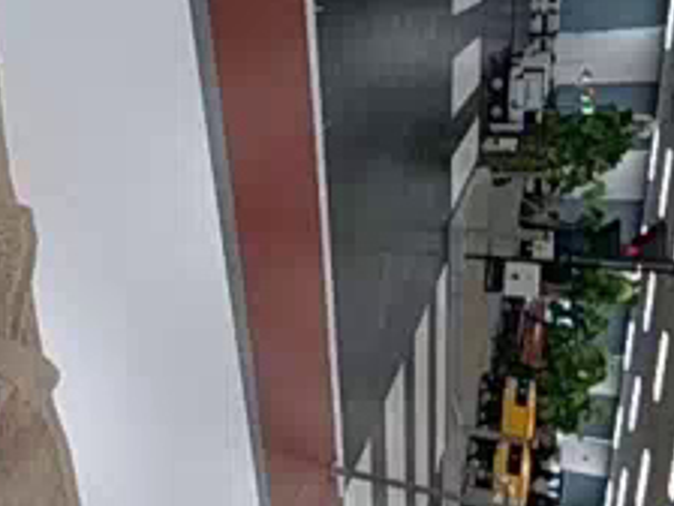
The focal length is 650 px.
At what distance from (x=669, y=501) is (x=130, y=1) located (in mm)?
10985

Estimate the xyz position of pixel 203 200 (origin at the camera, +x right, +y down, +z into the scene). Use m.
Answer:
(-0.091, -0.036, 0.434)

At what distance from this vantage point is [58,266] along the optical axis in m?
0.31

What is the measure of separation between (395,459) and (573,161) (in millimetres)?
5194

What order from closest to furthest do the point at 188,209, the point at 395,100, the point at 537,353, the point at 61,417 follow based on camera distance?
the point at 61,417 < the point at 188,209 < the point at 395,100 < the point at 537,353

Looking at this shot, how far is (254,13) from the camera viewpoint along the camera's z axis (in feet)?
7.77

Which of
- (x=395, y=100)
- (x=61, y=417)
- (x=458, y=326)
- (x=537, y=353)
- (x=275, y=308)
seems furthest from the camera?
(x=537, y=353)

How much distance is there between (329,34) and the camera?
3152 mm

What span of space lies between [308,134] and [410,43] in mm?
2068

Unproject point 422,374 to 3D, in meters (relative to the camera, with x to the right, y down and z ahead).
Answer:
(0.726, 1.073, 5.917)

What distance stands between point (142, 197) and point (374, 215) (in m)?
3.79

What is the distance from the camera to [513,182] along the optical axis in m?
9.24

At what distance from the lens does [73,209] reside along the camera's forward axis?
31.3cm

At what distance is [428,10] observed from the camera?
517.0cm

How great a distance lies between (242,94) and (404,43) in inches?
99.24

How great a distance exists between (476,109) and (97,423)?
8.12 meters

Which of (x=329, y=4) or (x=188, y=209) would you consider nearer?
(x=188, y=209)

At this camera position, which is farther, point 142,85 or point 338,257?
point 338,257

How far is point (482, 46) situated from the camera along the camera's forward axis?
8108mm

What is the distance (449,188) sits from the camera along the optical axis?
667.0 centimetres

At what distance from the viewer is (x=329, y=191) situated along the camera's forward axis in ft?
11.00

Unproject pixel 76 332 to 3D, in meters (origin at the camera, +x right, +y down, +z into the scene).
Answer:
(-0.135, 0.042, 0.323)

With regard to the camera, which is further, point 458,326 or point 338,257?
point 458,326
